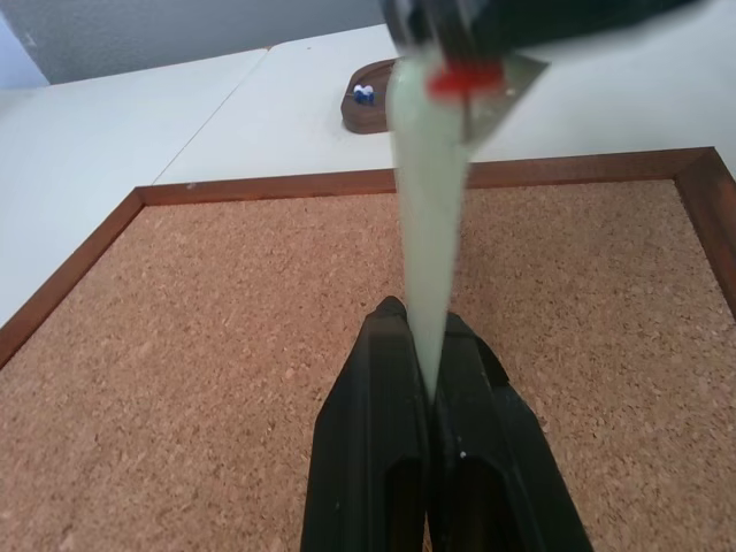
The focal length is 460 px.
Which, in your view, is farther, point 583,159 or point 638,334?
point 583,159

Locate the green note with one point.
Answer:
(428, 219)

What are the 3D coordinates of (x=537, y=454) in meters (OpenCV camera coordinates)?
(0.022, 0.023, 0.060)

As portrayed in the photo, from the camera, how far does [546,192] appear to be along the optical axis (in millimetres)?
191

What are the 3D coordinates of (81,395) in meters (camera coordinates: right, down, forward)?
(-0.104, 0.042, 0.163)

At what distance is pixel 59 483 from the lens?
0.453 feet

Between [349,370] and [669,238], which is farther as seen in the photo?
[669,238]

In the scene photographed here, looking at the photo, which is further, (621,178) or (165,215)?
(165,215)

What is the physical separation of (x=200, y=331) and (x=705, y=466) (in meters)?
0.160

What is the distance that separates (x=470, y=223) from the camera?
0.186 meters

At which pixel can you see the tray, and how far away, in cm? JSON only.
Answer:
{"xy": [370, 101], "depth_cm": 29.2}

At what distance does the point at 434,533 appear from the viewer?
0.204 ft

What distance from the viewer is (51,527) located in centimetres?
12.8

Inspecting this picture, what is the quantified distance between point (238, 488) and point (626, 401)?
108mm

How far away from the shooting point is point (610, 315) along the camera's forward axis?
141 mm

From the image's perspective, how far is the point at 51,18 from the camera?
0.654m

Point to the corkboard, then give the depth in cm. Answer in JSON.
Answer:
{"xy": [206, 380], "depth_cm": 15.6}

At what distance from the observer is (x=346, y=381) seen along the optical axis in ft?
0.232

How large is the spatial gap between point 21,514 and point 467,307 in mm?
151

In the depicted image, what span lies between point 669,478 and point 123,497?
14.5 cm
